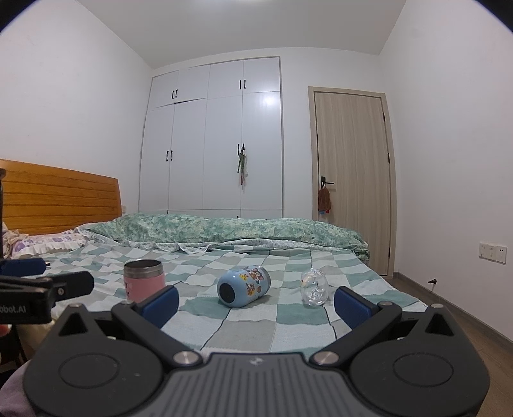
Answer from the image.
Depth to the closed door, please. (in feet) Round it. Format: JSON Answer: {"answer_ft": 7}
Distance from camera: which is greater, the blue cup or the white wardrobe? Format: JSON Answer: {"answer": "white wardrobe"}
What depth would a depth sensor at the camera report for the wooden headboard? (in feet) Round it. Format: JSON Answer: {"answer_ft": 4}
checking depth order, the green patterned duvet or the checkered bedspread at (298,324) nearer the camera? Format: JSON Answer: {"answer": "checkered bedspread"}
